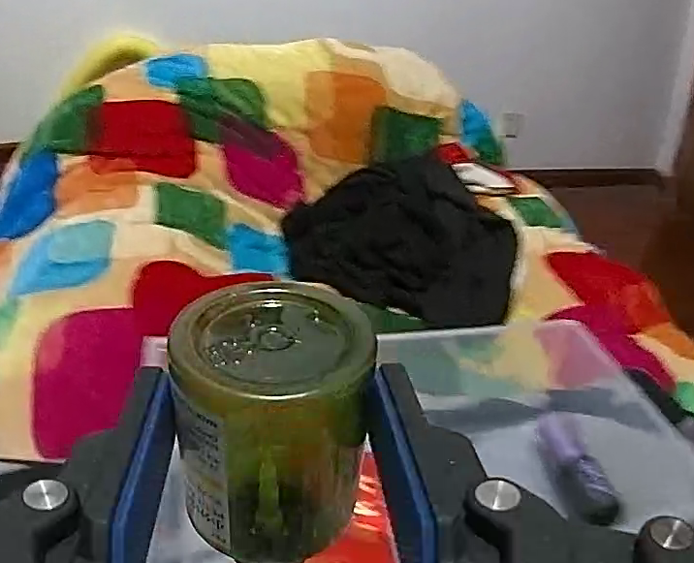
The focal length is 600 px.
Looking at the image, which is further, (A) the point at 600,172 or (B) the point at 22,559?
(A) the point at 600,172

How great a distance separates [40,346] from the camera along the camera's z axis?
462 millimetres

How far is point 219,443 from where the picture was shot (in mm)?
100

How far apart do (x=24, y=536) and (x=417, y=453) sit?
0.192ft

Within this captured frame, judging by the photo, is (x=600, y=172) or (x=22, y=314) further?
(x=600, y=172)

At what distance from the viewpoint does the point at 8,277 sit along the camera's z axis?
62.3 centimetres

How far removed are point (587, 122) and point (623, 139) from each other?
0.239m

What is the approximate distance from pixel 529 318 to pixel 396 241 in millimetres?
191

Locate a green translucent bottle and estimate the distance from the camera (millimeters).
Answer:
[271,422], 98 millimeters

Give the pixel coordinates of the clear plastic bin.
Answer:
(648, 466)

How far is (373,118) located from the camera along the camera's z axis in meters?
0.921

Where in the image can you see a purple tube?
[575,470]

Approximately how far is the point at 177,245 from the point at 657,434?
0.535 meters

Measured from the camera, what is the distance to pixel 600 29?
194.1cm

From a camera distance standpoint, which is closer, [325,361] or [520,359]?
[325,361]

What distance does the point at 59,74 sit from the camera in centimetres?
149.8

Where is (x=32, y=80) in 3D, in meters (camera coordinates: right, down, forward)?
(-0.902, -0.575, 1.478)

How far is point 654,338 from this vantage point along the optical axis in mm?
674

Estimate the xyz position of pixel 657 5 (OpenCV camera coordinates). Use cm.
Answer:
(126.3, -104.1, 193.8)

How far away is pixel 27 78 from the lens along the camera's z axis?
1466mm
